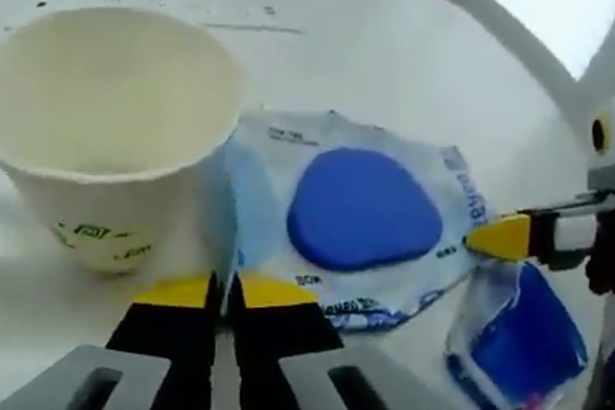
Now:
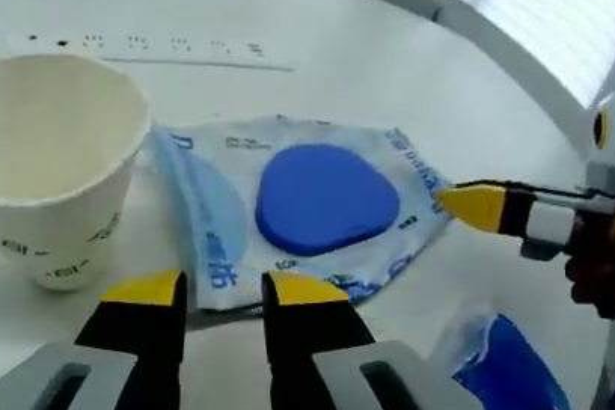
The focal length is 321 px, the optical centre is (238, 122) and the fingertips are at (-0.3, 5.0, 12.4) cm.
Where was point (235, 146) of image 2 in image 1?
[279, 139]
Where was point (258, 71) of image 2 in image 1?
[274, 34]
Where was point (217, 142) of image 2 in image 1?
[260, 131]
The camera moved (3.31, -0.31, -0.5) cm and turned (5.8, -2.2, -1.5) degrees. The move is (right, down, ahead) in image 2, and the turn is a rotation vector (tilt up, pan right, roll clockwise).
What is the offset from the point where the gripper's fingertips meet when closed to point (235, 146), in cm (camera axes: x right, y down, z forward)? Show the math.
Match in image 1: (279, 139)
Lens distortion: small
Without the rotation = (279, 139) rotated by (-5.8, 2.2, 1.5) degrees = (291, 173)
Disparity in x = 291 − 235 = 56 px
Pixels from centre = 291 − 238 = 53 px
Depth = (focal length × move right − pixels from centre × move ahead) / disparity = (321 × 3.31 − 53 × (-0.5)) / 56 = (1062.51 − (-26.5)) / 56 = 1089.01 / 56 = 19.4 cm
Right of the camera = (x − centre x) × depth / focal length = (235 − 238) × 19.4 / 321 = -0.2 cm
Down from the camera = (y − centre y) × depth / focal length = (146 − 122) × 19.4 / 321 = 1.5 cm
Offset = (right, down, depth) − fingertips = (-0.2, 1.5, 19.4) − (-0.3, 5.0, 12.4) = (0.1, -3.5, 7.0) cm
Between the fingers? no
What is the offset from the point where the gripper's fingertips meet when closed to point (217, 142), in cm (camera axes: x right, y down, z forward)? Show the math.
Match in image 1: (260, 131)
Lens distortion: small
Without the rotation = (260, 131) rotated by (-5.8, 2.2, 1.5) degrees = (272, 165)
Disparity in x = 272 − 217 = 55 px
Pixels from centre = 272 − 238 = 34 px
Depth = (focal length × move right − pixels from centre × move ahead) / disparity = (321 × 3.31 − 34 × (-0.5)) / 55 = (1062.51 − (-17)) / 55 = 1079.51 / 55 = 19.6 cm
Right of the camera = (x − centre x) × depth / focal length = (217 − 238) × 19.6 / 321 = -1.3 cm
Down from the camera = (y − centre y) × depth / focal length = (142 − 122) × 19.6 / 321 = 1.2 cm
Offset = (right, down, depth) − fingertips = (-1.3, 1.2, 19.6) − (-0.3, 5.0, 12.4) = (-1.0, -3.8, 7.2) cm
Between the fingers? no
